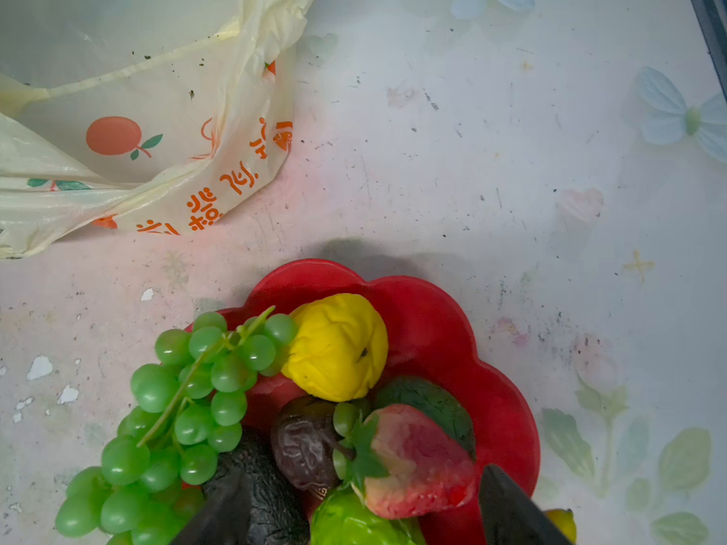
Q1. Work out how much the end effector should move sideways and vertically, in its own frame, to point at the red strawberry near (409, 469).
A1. Right by 0.9 inches, then down by 1.7 inches.

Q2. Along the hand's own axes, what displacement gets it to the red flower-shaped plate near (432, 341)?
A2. Right by 2.1 inches, then down by 1.7 inches, then forward by 5.3 inches.

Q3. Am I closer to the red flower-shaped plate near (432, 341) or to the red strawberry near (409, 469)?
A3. The red strawberry.

